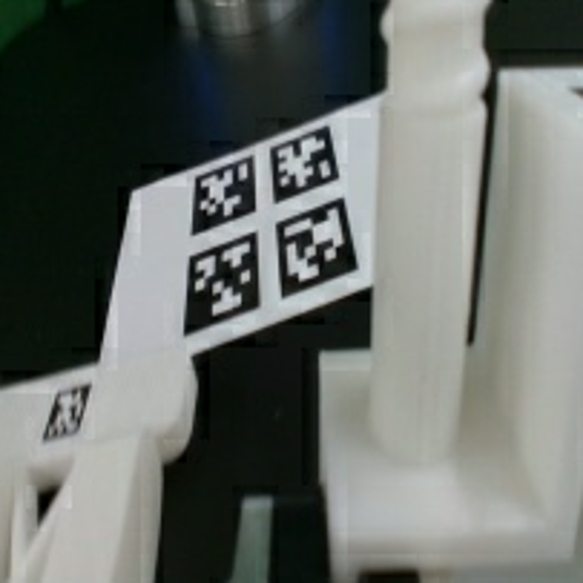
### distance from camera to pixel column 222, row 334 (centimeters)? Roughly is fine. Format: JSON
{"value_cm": 27}

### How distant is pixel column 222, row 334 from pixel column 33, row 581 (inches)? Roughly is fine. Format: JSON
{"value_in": 5}

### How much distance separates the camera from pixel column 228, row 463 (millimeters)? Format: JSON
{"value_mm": 225}

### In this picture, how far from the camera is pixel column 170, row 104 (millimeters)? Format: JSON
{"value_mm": 441}

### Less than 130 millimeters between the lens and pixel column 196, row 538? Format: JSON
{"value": false}

